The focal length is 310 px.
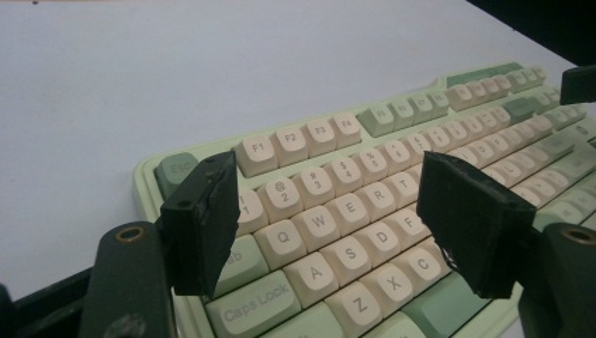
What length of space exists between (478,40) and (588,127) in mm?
207

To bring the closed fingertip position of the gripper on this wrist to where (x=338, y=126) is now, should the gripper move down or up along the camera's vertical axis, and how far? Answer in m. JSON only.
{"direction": "up", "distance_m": 0.026}

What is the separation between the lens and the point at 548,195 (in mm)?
183

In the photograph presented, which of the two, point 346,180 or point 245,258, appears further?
point 346,180

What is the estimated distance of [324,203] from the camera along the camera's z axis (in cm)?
14.8

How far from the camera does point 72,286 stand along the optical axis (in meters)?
0.064

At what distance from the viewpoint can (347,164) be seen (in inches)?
6.24

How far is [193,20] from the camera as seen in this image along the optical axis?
29.4 cm

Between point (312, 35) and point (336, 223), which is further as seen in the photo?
point (312, 35)

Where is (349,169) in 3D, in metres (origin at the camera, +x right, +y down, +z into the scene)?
(0.026, 0.000, 0.157)

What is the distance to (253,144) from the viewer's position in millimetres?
149

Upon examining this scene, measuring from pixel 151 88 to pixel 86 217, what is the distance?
108 millimetres

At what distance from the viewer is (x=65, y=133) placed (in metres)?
0.179

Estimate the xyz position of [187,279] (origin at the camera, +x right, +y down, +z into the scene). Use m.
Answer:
(-0.027, 0.027, 0.075)

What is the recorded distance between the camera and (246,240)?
123 millimetres

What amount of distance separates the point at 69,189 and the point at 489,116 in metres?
0.269

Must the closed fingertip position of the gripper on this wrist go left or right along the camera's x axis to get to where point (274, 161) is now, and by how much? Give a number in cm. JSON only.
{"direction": "left", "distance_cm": 2.1}

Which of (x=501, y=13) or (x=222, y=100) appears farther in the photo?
(x=501, y=13)

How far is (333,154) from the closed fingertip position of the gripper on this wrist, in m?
0.059

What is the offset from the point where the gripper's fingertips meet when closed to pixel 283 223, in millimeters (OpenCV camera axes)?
(-16, 21, 20)

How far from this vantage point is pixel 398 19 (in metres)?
0.403

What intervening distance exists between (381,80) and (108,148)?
23.3cm

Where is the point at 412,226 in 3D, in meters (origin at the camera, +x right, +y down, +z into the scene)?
(0.055, 0.027, 0.146)

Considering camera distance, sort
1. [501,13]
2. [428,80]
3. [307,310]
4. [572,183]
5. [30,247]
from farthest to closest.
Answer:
[501,13], [428,80], [572,183], [30,247], [307,310]

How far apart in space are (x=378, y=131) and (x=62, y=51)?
0.781 ft

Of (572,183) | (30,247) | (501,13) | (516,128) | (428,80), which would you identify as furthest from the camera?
(501,13)

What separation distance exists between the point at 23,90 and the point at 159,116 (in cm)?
8.5
